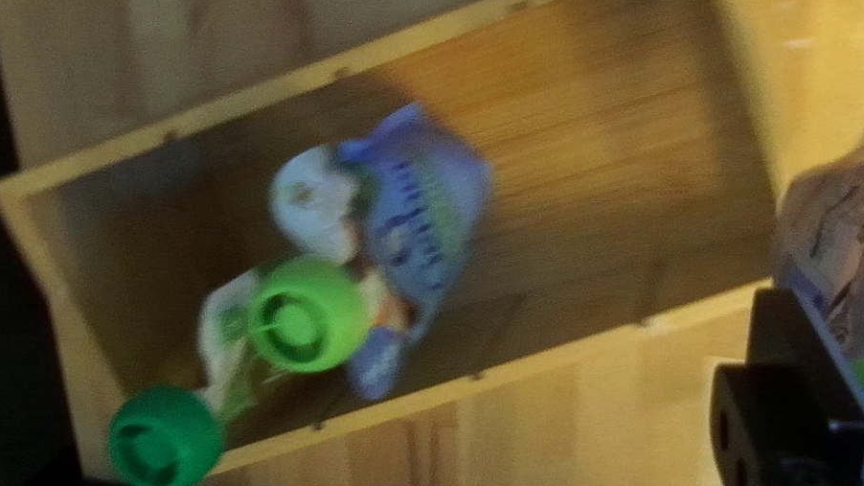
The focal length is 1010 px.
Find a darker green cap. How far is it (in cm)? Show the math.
Pixel: (167, 440)
Edges: (118, 475), (207, 407)
Span in the image = √((207 − 118)² + (475 − 407)²) = 112 px
Actual span ≈ 3.6 cm
Distance from the camera = focal length × actual span ÷ span in the image = 1010 × 3.6 ÷ 112 = 32.5 cm
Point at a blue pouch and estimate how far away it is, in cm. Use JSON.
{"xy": [420, 212], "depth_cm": 35.8}
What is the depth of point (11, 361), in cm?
68.6
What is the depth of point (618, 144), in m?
0.399
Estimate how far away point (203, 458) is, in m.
0.310
